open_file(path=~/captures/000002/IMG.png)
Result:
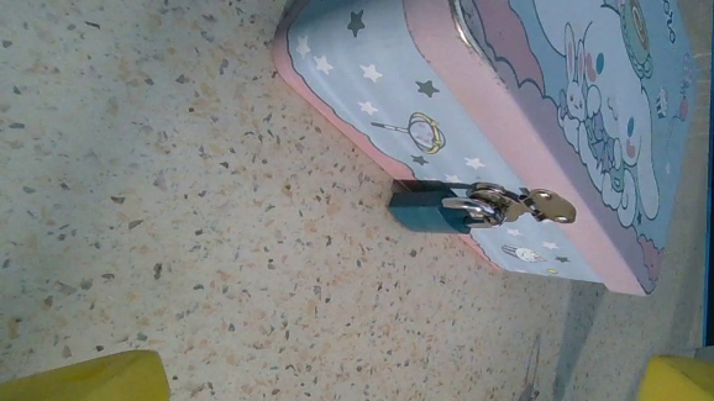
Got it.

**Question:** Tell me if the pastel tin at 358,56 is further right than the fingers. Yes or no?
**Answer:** No

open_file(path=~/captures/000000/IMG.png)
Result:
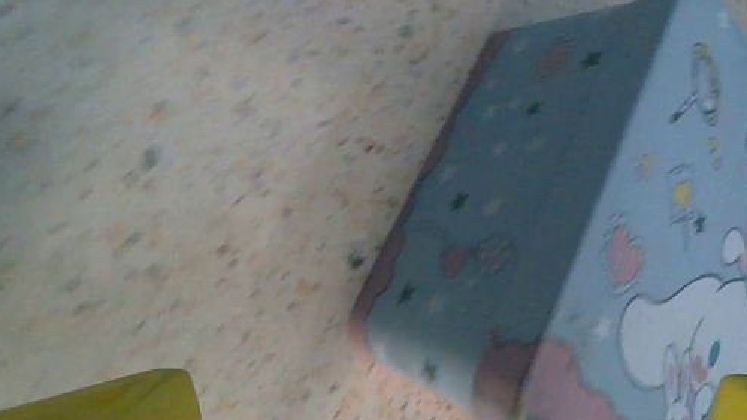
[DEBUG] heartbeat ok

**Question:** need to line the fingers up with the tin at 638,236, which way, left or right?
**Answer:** Right

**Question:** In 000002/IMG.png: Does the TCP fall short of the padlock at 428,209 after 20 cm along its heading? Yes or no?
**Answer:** No

